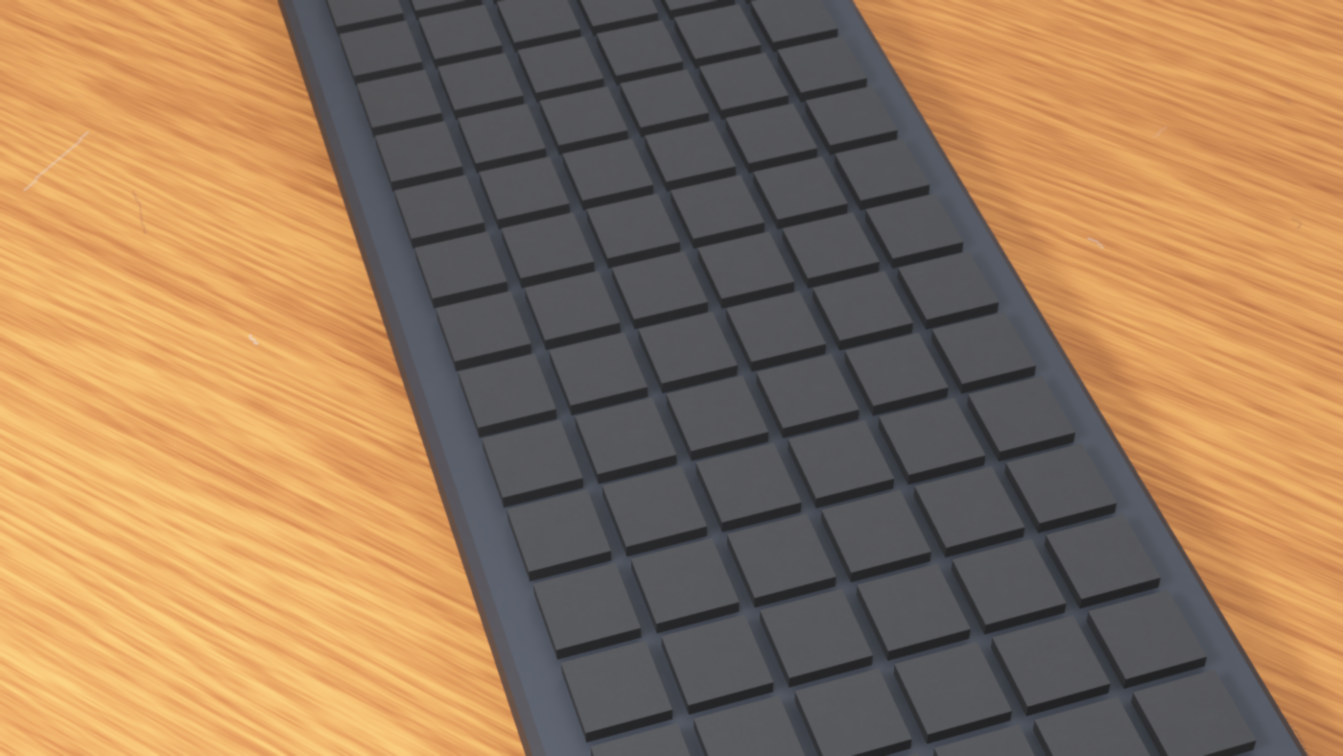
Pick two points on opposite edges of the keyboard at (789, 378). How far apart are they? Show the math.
Actual span ≈ 13.1 cm
Edge pixels: (439, 494), (1032, 298)
Span in the image = sqrt((1032 - 439)^2 + (494 - 298)^2) = 625 px
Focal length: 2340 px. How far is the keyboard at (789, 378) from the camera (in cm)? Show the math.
Depth = focal length * actual span / span in the image = 2340 * 13.1 / 625 = 49.0 cm
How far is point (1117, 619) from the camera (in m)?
0.428
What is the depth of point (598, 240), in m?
0.500
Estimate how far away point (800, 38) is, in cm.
54.5
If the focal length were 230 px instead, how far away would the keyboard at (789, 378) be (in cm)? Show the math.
Depth = focal length * actual span / span in the image = 230 * 13.1 / 625 = 4.8 cm
